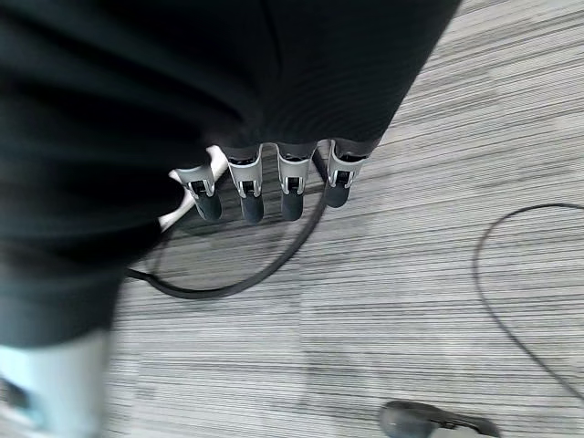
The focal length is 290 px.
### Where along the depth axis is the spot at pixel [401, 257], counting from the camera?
57.0 cm.

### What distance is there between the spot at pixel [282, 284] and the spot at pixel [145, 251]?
52.5 cm.

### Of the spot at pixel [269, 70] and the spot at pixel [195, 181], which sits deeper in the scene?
The spot at pixel [195, 181].

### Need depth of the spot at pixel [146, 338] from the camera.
75.8 cm.

